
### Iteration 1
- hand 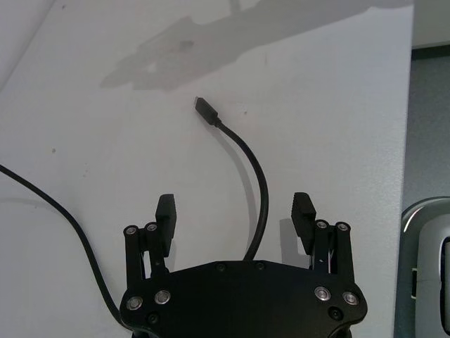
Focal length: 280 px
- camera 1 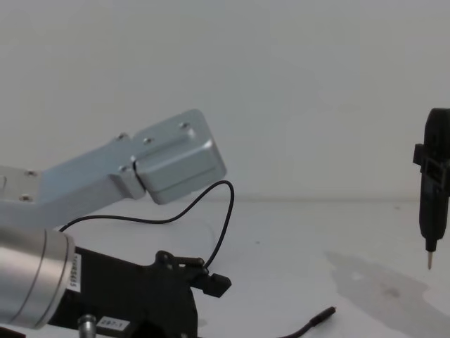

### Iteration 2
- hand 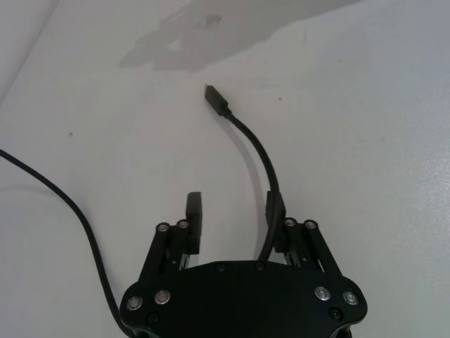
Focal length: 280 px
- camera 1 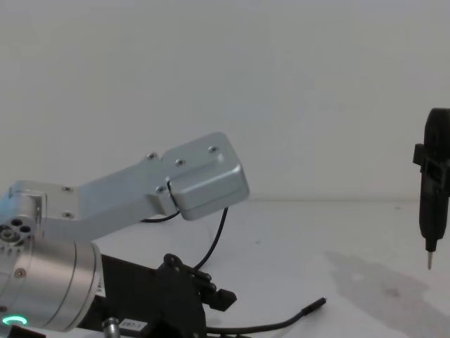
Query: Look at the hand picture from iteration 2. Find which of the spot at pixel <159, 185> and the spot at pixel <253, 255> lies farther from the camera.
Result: The spot at pixel <159, 185>
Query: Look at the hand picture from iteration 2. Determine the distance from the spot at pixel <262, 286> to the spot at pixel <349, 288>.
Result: 3 centimeters
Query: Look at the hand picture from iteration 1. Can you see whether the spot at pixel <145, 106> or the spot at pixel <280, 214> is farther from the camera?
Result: The spot at pixel <145, 106>
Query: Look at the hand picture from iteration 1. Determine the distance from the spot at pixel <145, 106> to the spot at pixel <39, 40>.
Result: 27 centimeters
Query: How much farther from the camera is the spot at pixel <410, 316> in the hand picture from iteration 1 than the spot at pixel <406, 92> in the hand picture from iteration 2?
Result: 41 centimeters
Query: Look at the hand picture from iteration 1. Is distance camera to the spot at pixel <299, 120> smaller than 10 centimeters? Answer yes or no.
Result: No
